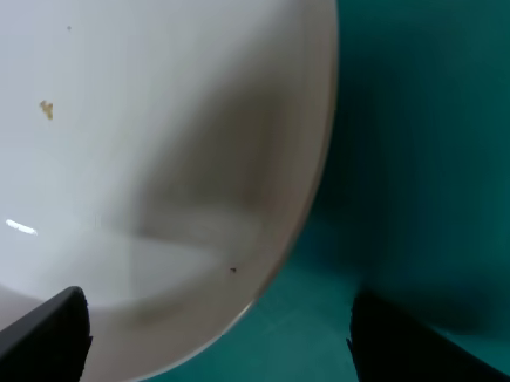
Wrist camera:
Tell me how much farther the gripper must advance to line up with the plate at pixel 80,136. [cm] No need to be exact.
4 cm

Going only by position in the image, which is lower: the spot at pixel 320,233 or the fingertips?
the fingertips

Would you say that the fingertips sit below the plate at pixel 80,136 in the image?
yes

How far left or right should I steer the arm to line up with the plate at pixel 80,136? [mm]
left: 43 mm

